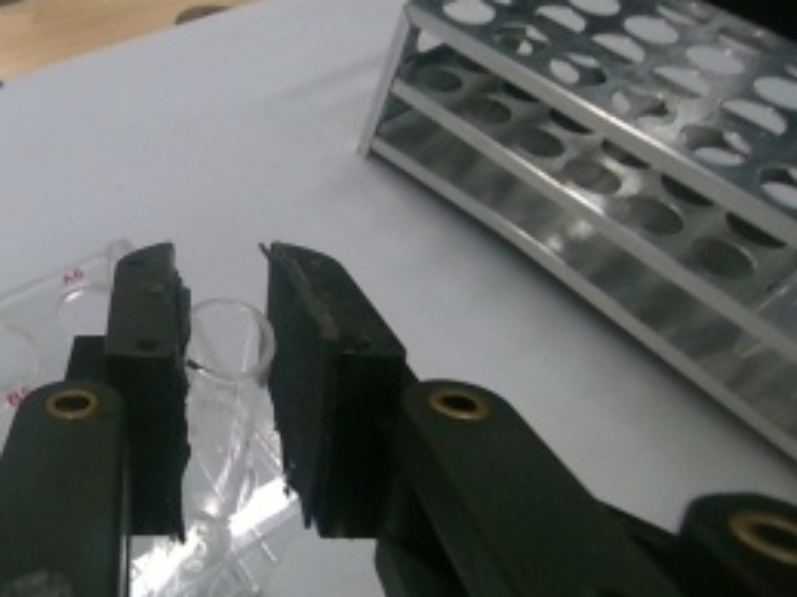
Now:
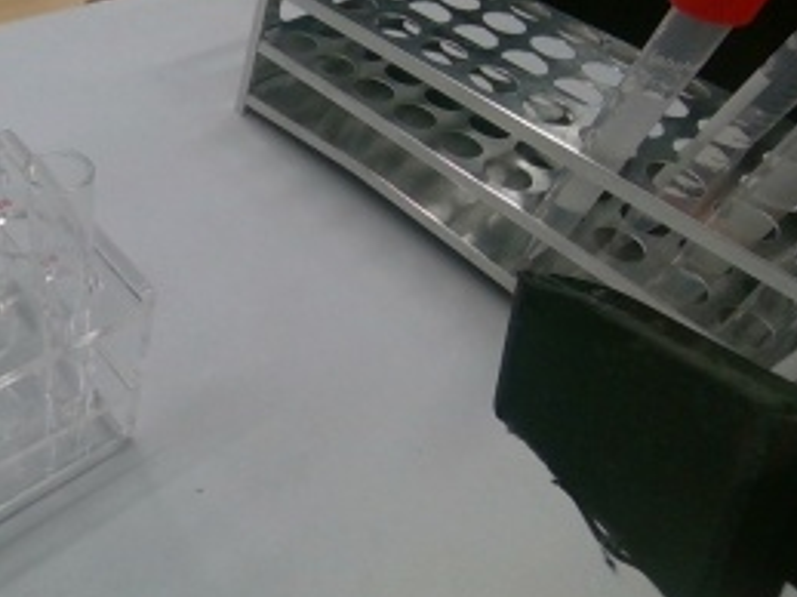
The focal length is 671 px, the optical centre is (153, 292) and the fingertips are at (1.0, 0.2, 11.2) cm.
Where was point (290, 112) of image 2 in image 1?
[422, 156]
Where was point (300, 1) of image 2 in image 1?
[449, 38]
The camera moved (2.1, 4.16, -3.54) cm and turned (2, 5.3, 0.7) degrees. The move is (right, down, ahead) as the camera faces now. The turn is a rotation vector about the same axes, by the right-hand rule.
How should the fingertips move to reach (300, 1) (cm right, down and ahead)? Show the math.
Same point in image 1: (449, 38)
Lens distortion: small
Corrected for the turn = (449, 38) rotated by (-2, -5.3, -0.7) degrees = (372, 70)
Disparity in x = 372 − 300 = 72 px
Pixels from centre = 372 − 153 = 219 px
Depth = (focal length × move right − pixels from centre × move ahead) ÷ disparity = (671 × 2.1 − 219 × (-3.54)) ÷ 72 = (1409.1 − (-775.26)) ÷ 72 = 2184.36 ÷ 72 = 30.3 cm
Right of the camera ≈ 6.7 cm
Down from the camera ≈ -13.3 cm
From the fingertips = (right, down, depth) − fingertips = (6.7, -13.3, 30.3) − (1.0, 0.2, 11.2) = (5.7, -13.5, 19.1) cm
Between the fingers? no
